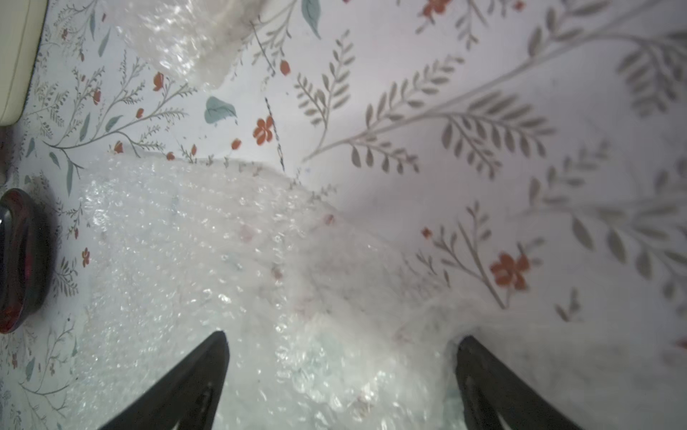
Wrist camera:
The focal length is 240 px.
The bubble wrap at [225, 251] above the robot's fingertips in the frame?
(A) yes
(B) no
(A)
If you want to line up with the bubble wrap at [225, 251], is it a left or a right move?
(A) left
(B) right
(A)
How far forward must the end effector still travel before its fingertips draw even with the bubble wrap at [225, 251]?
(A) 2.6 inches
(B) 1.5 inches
(A)
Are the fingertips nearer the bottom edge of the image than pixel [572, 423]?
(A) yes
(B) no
(B)
